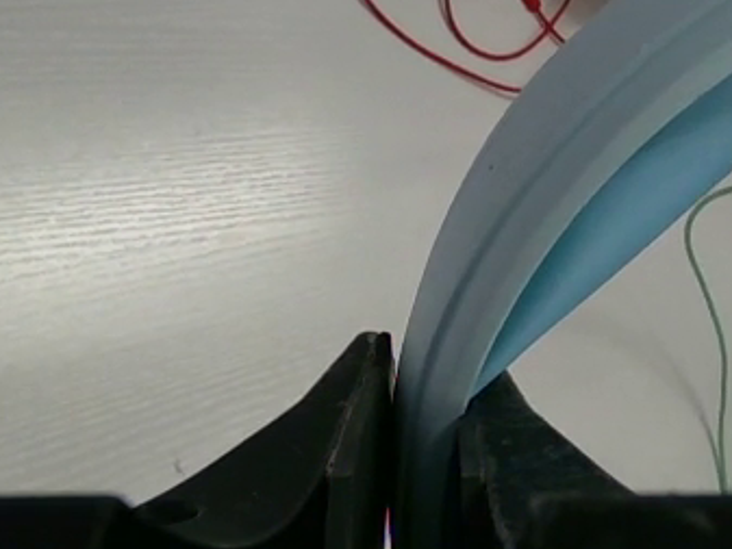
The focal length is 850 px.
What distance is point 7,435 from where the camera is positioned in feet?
1.083

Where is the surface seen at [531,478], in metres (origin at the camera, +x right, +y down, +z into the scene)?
(0.016, 0.020, 0.083)

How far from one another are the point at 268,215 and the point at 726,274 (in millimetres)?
330

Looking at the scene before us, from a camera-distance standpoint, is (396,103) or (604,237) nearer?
(604,237)

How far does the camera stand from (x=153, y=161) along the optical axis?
382mm

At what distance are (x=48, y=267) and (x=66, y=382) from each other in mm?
46

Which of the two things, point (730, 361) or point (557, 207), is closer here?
point (557, 207)

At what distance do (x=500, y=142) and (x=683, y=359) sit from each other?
44.6cm

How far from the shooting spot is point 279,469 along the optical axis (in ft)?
0.291

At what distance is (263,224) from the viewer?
0.401 metres

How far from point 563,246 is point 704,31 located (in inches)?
1.32

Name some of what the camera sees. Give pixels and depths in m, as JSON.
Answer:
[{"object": "headband", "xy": [626, 96], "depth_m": 0.100}]

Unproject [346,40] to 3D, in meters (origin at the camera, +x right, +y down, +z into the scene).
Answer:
(-0.010, -0.123, 0.448)

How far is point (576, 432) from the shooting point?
0.461 metres

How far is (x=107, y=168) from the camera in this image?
1.218 ft

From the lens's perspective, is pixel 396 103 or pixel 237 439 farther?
pixel 396 103

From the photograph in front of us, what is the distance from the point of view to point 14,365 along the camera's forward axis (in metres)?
0.337

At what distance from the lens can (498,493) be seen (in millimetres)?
79
